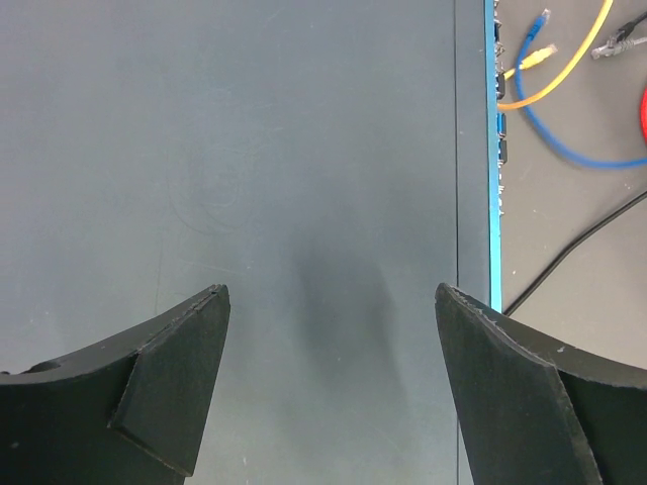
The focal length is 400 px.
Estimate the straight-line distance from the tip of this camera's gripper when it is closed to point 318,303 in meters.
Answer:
0.05

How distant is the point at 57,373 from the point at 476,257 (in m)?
0.17

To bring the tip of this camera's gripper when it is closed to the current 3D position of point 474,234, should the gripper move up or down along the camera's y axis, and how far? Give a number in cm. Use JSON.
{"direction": "up", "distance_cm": 2.3}

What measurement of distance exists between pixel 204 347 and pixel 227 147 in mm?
125

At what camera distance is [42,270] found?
212mm

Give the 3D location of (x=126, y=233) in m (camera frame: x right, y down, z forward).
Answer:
(-0.108, -0.005, 0.211)

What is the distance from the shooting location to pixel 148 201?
21.2cm

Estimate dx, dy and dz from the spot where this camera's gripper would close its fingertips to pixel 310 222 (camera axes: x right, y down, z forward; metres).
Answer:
(-0.010, -0.030, 0.053)

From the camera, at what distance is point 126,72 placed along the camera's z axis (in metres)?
0.22

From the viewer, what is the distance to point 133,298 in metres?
0.21

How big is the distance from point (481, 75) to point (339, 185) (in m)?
0.09

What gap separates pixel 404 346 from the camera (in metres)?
0.19

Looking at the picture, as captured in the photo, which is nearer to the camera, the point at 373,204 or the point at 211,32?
the point at 373,204

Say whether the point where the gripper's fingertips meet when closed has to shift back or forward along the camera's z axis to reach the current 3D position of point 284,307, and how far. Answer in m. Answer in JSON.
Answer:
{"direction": "forward", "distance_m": 0.048}

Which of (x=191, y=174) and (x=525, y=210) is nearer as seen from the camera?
(x=191, y=174)

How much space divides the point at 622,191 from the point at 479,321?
48.8 centimetres

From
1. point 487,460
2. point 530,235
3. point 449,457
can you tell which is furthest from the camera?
point 530,235

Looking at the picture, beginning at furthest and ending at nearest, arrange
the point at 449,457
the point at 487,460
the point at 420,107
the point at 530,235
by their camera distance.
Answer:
the point at 530,235, the point at 420,107, the point at 449,457, the point at 487,460

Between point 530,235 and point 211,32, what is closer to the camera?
point 211,32

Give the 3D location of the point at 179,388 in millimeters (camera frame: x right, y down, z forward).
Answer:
(-38, 37, 101)

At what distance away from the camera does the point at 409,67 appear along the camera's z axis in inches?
8.18

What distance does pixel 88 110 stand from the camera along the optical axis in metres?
0.22

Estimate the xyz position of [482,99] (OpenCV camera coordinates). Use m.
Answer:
(0.079, -0.074, 0.201)

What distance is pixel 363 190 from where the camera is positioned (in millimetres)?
202

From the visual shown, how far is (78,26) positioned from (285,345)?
22.2cm

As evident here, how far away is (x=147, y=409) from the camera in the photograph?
84mm

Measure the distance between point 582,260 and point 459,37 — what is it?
0.37 m
